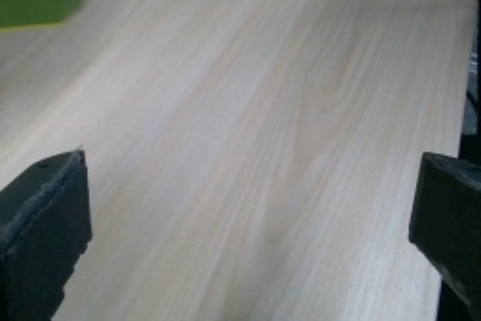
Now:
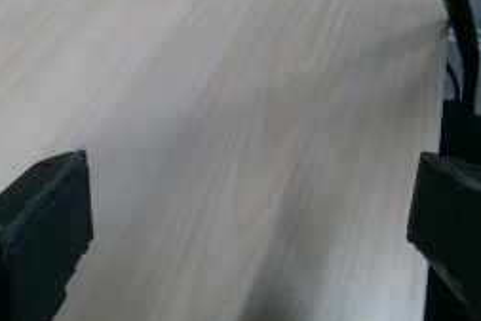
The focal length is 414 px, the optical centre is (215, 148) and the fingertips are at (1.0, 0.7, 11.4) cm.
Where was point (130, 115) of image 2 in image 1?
[176, 134]
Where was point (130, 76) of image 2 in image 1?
[176, 99]
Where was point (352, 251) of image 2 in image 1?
[371, 267]
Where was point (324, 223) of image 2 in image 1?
[347, 239]
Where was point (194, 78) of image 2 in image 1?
[233, 104]
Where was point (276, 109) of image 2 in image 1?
[306, 135]
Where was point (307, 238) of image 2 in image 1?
[330, 252]
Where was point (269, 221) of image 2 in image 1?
[296, 235]
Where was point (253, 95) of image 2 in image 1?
[285, 122]
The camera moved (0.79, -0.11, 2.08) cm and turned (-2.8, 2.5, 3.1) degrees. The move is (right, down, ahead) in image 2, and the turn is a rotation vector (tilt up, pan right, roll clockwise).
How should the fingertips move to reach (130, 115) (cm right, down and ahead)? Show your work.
Same point in image 1: (176, 134)
Lens distortion: small
Corrected for the turn = (176, 134) rotated by (2.8, -2.5, -3.1) degrees = (156, 116)
Disparity in x = 156 - 130 = 26 px
Pixels from centre = 156 - 215 = -59 px
Depth = (focal length × move right - pixels from centre × move ahead) / disparity = (414 × 0.79 - (-59) × 2.08) / 26 = (327.06 - (-122.72)) / 26 = 449.78 / 26 = 17.3 cm
Right of the camera = (x - centre x) × depth / focal length = (130 - 215) × 17.3 / 414 = -3.6 cm
Down from the camera = (y - centre y) × depth / focal length = (115 - 148) × 17.3 / 414 = -1.4 cm
Offset = (right, down, depth) - fingertips = (-3.6, -1.4, 17.3) - (1.0, 0.7, 11.4) = (-4.6, -2.1, 5.9) cm
Would closing now pinch that exact spot? no
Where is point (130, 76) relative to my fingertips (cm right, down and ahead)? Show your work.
Same point in image 1: (176, 99)
Lens distortion: small
Corrected for the turn = (176, 99) rotated by (2.8, -2.5, -3.1) degrees = (154, 81)
Disparity in x = 154 - 130 = 24 px
Pixels from centre = 154 - 215 = -61 px
Depth = (focal length × move right - pixels from centre × move ahead) / disparity = (414 × 0.79 - (-61) × 2.08) / 24 = (327.06 - (-126.88)) / 24 = 453.94 / 24 = 18.9 cm
Right of the camera = (x - centre x) × depth / focal length = (130 - 215) × 18.9 / 414 = -3.9 cm
Down from the camera = (y - centre y) × depth / focal length = (76 - 148) × 18.9 / 414 = -3.3 cm
Offset = (right, down, depth) - fingertips = (-3.9, -3.3, 18.9) - (1.0, 0.7, 11.4) = (-4.9, -4.0, 7.5) cm
Would closing now pinch that exact spot? no
